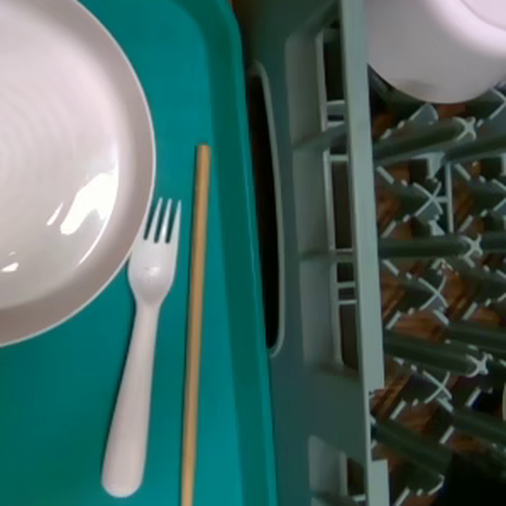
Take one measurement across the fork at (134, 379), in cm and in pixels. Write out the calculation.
Real size ≈ 16.0 cm
Edges: (116, 496), (162, 199)
Size in pixels = sqrt((162 - 116)^2 + (496 - 199)^2) = 301 px
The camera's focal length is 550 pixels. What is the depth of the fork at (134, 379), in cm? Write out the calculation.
Distance from the camera = focal length * real size / size in pixels = 550 * 16.0 / 301 = 29.2 cm
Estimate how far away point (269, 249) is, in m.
0.293
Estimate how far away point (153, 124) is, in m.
0.296
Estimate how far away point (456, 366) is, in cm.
24.7
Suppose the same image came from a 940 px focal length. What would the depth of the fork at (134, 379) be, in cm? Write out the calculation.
Distance from the camera = focal length * real size / size in pixels = 940 * 16.0 / 301 = 50.0 cm
